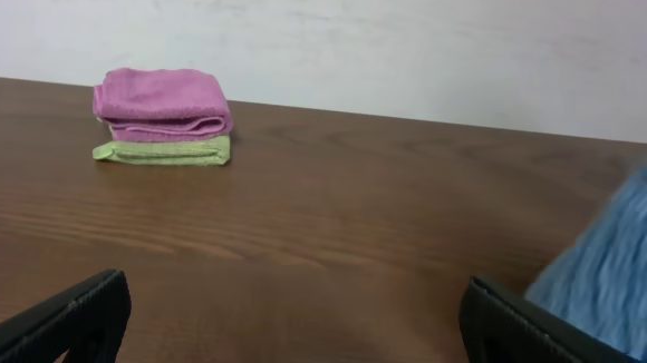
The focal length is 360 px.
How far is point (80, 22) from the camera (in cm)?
57.3
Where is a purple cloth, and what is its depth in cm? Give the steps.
Position in the image: (160, 106)
Edge pixels: (93, 105), (227, 105)
Size in the image = 227 - 93 = 134 px
Actual size ~ 15.2 cm
Distance = focal length * actual size / size in the image = 360 * 15.2 / 134 = 40.8 cm
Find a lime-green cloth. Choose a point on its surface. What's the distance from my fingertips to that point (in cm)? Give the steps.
Where the fingertips would meet: pixel (289, 291), depth ~ 9.5 cm
Lime-green cloth: pixel (204, 151), depth ~ 43.9 cm
Ahead = object depth - fingertip depth = 43.9 - 9.5 = 34.4 cm
Right of the fingertips ~ -10.6 cm
Down from the fingertips ~ -4.8 cm
Straight-line distance = sqrt(ahead**2 + right**2 + down**2) = sqrt(34.4**2 + (-10.6)**2 + (-4.8)**2) = 36.3 cm
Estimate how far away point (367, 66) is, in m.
0.60
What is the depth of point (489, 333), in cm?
8.2
